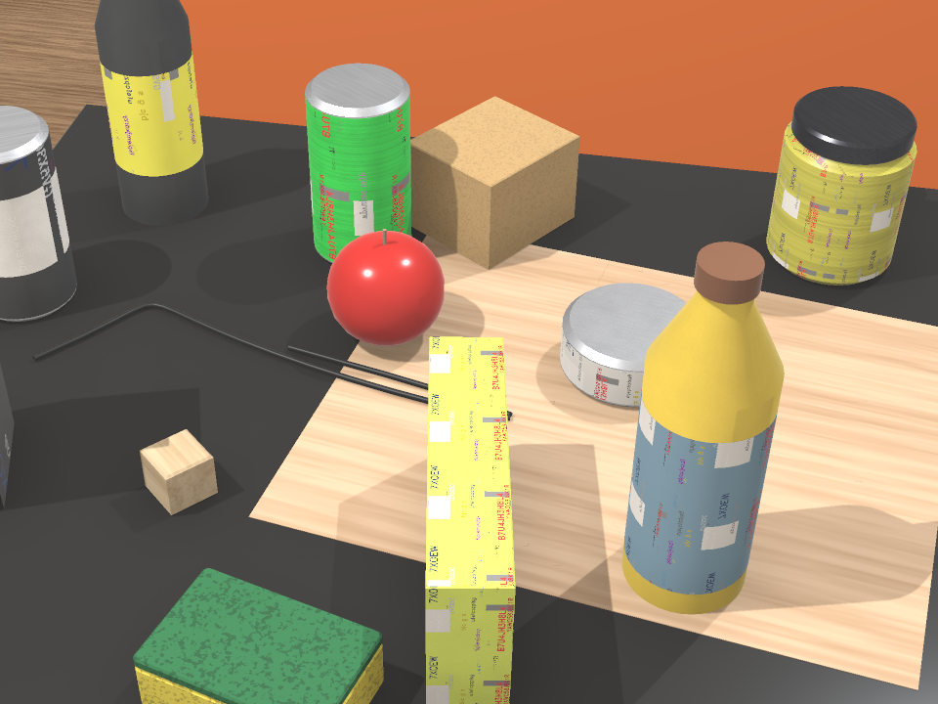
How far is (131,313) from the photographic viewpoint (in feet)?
3.09

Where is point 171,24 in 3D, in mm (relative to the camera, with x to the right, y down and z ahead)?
(-189, -208, 943)

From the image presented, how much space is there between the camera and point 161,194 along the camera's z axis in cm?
100.7

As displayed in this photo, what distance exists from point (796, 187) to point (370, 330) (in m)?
0.29

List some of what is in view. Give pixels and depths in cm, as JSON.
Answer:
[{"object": "sponge", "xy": [255, 650], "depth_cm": 69.0}, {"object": "can", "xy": [358, 154], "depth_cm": 92.5}]

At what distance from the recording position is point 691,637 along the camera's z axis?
74.5 centimetres

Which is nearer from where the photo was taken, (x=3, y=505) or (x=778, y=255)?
(x=3, y=505)

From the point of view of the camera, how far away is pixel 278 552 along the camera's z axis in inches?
30.93

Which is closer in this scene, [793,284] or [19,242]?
[19,242]

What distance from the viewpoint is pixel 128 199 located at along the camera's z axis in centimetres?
101.9

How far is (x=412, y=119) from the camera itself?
1271 millimetres

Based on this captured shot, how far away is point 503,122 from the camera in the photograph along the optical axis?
1007 mm

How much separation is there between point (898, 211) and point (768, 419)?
325 millimetres

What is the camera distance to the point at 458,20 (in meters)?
1.21

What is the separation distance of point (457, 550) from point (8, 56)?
98.02 inches

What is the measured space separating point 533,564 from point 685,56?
55.7 centimetres

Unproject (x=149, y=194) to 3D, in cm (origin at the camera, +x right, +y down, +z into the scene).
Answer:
(-21.7, -10.7, 100.7)

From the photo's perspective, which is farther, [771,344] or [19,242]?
[19,242]
